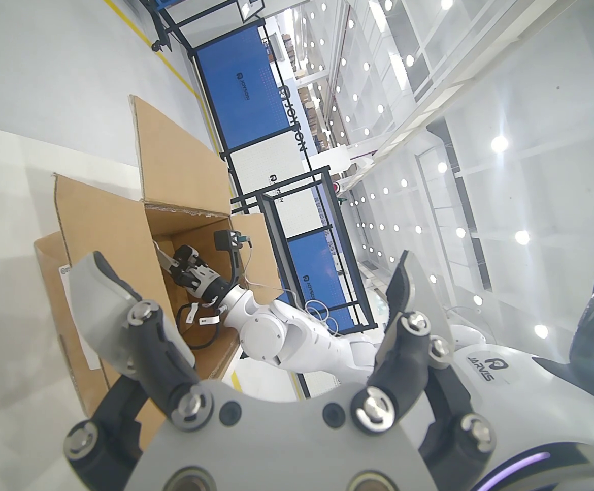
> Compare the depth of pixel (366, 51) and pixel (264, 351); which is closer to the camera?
pixel (264, 351)
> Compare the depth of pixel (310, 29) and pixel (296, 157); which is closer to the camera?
pixel (296, 157)
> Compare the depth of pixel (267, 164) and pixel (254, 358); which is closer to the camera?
pixel (254, 358)
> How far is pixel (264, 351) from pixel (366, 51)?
6.30 meters
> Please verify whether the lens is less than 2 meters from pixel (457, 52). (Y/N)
N
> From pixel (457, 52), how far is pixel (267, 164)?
3.62 meters
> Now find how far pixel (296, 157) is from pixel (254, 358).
3.11 meters
